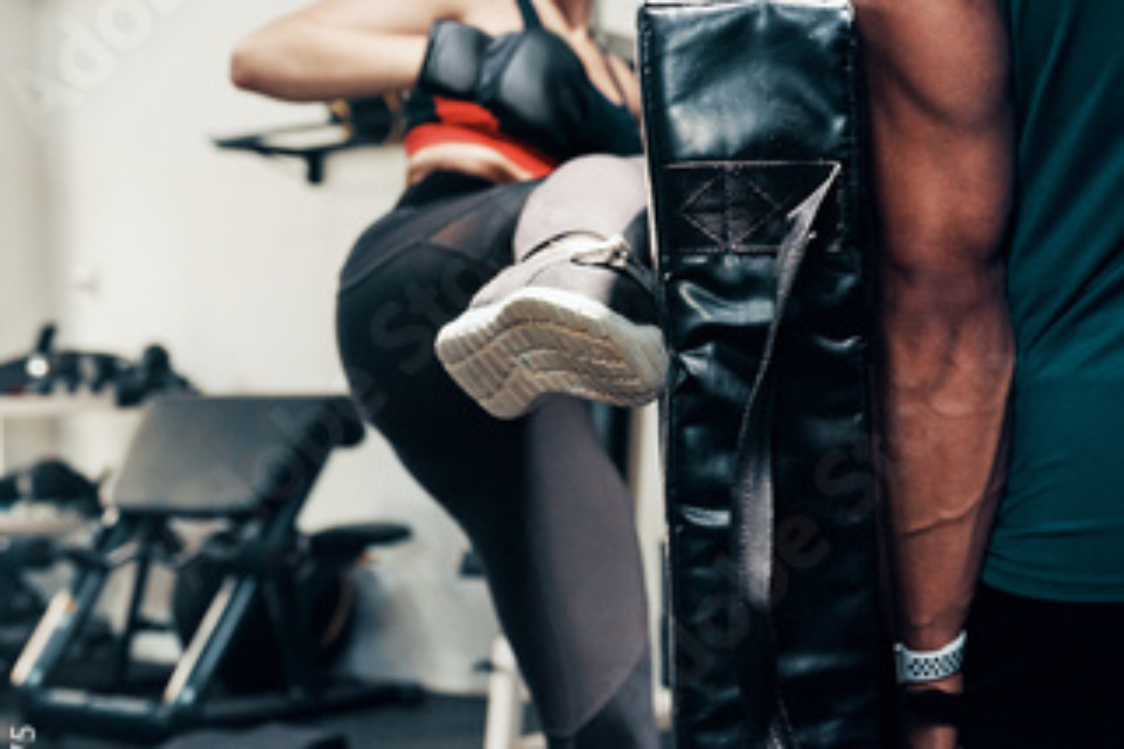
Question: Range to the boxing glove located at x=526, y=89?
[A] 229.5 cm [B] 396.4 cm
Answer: A

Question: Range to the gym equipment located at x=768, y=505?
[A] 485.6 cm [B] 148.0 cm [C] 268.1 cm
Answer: B

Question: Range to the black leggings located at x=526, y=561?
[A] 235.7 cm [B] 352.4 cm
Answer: A

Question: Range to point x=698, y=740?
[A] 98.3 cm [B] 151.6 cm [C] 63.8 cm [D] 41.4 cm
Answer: B

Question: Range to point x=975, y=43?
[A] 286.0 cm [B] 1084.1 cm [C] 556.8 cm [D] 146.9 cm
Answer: D

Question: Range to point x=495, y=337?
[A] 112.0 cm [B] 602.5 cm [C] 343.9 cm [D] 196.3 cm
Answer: D

